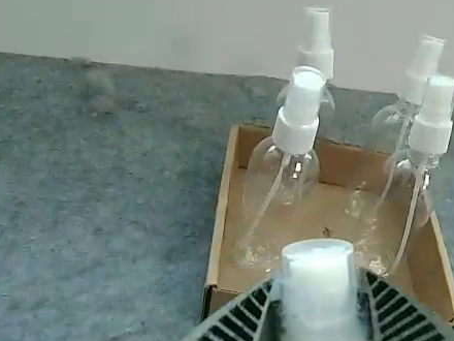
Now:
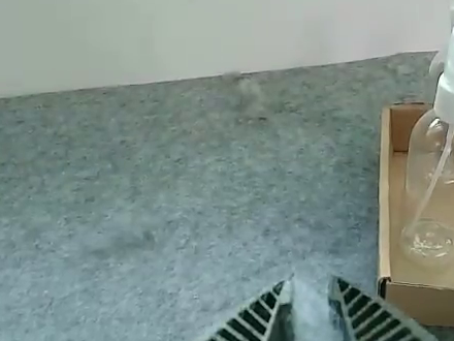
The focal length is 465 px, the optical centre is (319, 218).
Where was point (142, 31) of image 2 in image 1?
out of view
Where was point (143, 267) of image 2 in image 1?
out of view
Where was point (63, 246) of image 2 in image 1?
out of view
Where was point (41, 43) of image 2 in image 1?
out of view
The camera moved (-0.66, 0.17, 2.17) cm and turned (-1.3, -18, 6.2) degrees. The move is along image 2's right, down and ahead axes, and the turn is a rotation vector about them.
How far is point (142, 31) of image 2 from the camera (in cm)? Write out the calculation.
Same point in image 1: out of view, so can't triangulate
Depth by eye: about 40.4 cm
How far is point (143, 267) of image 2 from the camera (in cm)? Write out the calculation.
Same point in image 1: out of view, so can't triangulate
Depth by eye: about 29.2 cm
